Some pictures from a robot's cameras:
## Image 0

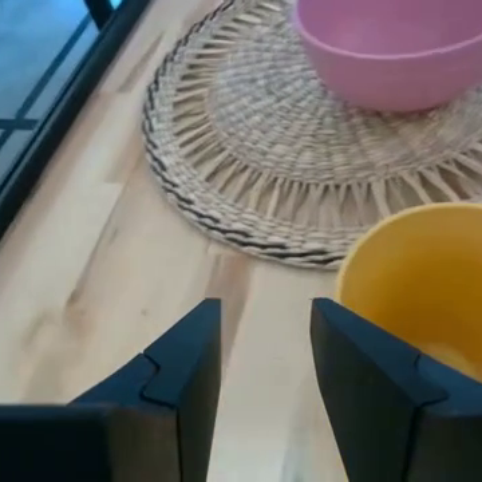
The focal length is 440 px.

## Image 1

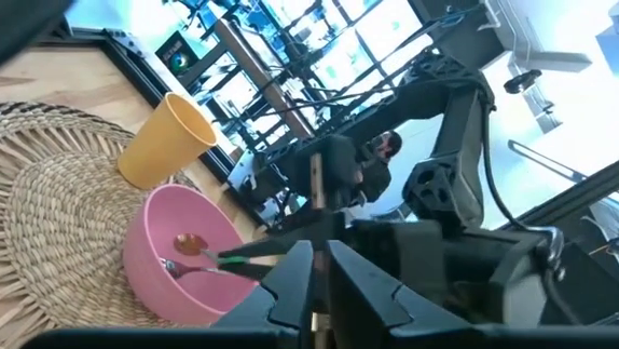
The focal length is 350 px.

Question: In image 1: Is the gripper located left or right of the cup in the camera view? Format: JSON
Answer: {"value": "right"}

